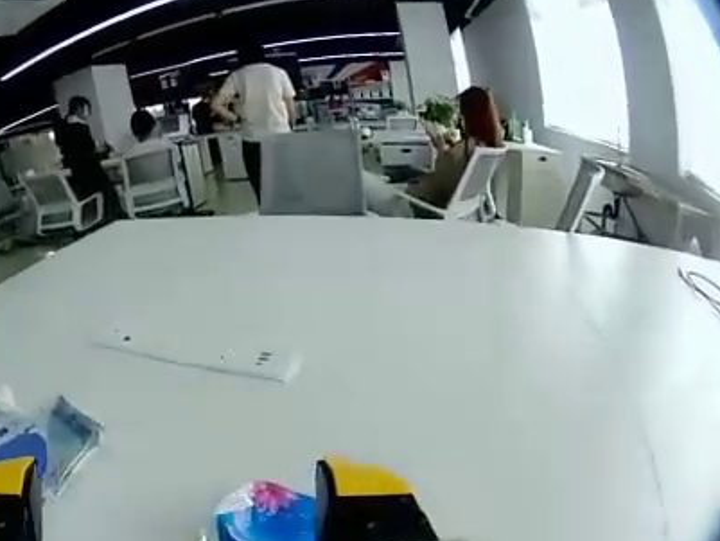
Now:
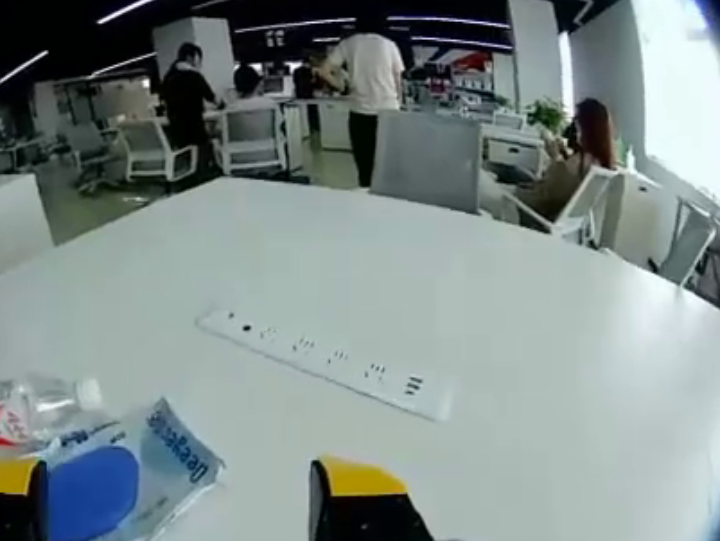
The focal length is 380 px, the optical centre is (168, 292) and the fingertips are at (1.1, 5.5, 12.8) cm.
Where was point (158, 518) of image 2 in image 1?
[60, 474]
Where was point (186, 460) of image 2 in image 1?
[77, 431]
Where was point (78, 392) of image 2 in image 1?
out of view
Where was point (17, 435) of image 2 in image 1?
out of view
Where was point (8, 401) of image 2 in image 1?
out of view
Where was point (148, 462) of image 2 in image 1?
[52, 440]
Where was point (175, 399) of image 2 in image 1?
[68, 394]
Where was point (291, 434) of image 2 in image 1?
[161, 406]
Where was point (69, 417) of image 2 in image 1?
out of view
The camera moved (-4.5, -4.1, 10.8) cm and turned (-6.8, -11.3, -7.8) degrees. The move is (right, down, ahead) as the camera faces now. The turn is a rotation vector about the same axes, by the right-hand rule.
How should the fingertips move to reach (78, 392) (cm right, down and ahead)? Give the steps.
Match in image 1: out of view, so can't triangulate
Depth by eye ~ 32.3 cm
Right of the camera ~ -8.1 cm
Down from the camera ~ 8.9 cm
From the fingertips = (right, down, depth) - fingertips = (-8.1, 8.9, 32.3) - (1.1, 5.5, 12.8) = (-9.2, 3.4, 19.5) cm
Between the fingers? no
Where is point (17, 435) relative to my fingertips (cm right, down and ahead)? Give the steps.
Match in image 1: out of view, so can't triangulate
Depth by eye ~ 30.4 cm
Right of the camera ~ -13.6 cm
Down from the camera ~ 12.9 cm
From the fingertips = (right, down, depth) - fingertips = (-13.6, 12.9, 30.4) - (1.1, 5.5, 12.8) = (-14.7, 7.4, 17.6) cm
Between the fingers? no
